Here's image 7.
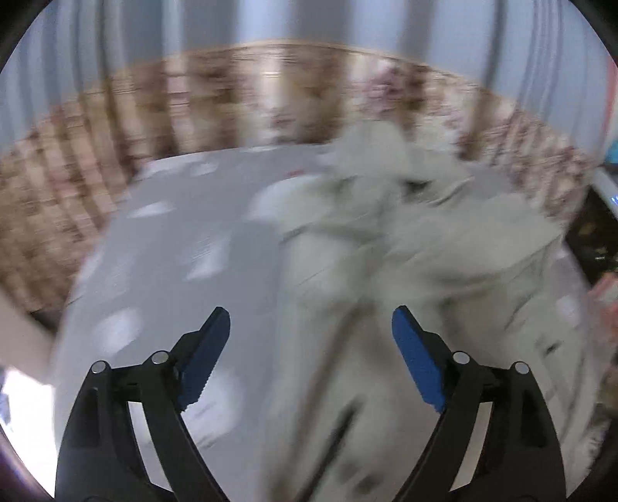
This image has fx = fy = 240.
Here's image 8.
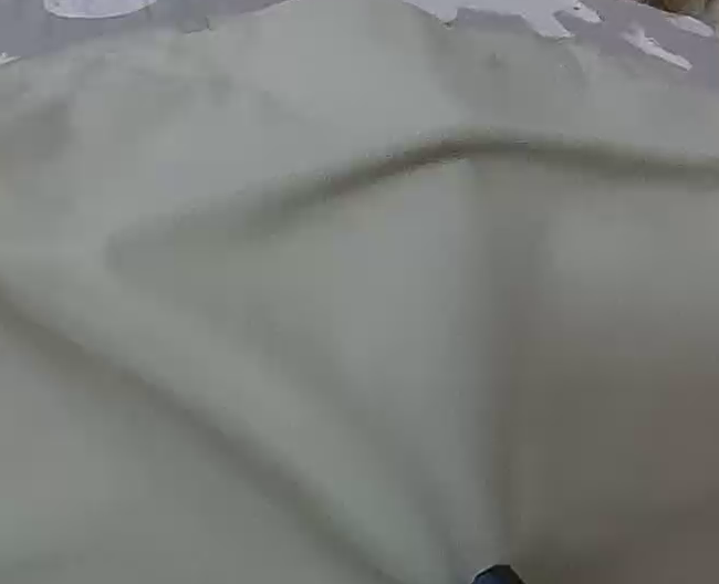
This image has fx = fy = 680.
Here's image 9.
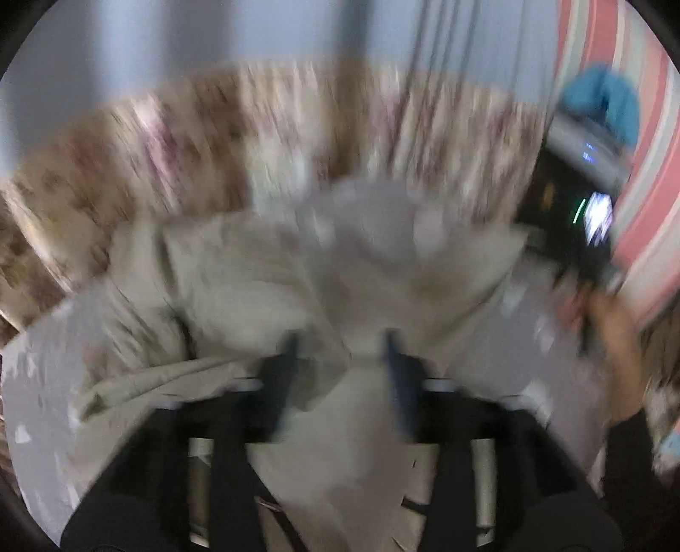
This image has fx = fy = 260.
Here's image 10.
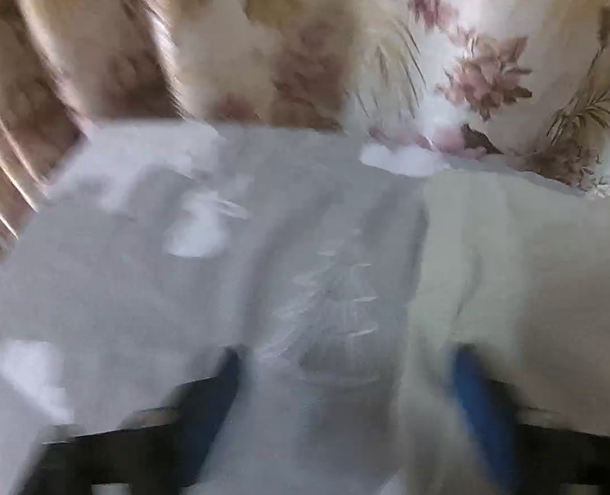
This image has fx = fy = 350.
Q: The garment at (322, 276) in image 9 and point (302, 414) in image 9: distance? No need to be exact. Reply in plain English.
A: 7 inches
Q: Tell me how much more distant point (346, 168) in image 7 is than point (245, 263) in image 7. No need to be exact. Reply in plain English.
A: About 4 inches.
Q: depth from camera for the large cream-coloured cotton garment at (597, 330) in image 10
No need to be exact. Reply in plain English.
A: Roughly 6 inches.
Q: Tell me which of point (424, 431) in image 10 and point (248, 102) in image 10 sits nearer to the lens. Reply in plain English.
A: Point (424, 431) in image 10 is closest.
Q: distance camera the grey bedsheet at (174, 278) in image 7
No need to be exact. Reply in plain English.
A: It's roughly 10 inches from the lens.
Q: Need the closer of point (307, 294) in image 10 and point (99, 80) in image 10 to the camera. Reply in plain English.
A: That would be point (307, 294) in image 10.
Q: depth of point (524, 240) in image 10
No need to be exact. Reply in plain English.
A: Depth: 7 inches.
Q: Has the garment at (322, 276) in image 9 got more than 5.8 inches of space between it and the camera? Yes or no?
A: Yes.
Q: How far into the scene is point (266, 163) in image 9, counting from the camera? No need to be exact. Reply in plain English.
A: The camera is 18 inches from point (266, 163) in image 9.
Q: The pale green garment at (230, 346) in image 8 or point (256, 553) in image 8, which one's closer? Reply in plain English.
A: Point (256, 553) in image 8 is the nearer one.
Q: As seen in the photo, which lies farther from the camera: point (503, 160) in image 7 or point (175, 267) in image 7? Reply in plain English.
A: The farther one is point (503, 160) in image 7.
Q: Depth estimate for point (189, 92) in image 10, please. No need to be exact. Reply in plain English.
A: Point (189, 92) in image 10 sits about 10 inches away.
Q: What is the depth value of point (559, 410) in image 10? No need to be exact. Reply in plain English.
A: 5 inches or so.
